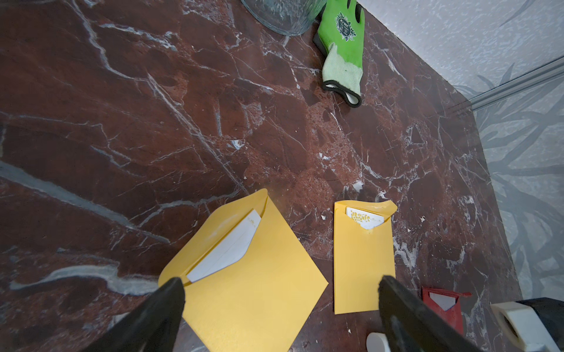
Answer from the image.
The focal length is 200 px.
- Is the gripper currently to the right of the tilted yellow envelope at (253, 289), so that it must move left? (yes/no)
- Yes
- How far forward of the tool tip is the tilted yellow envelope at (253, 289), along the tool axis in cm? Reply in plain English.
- Looking down the gripper's axis, the fingertips are behind the tilted yellow envelope at (253, 289) by 4.8 cm.
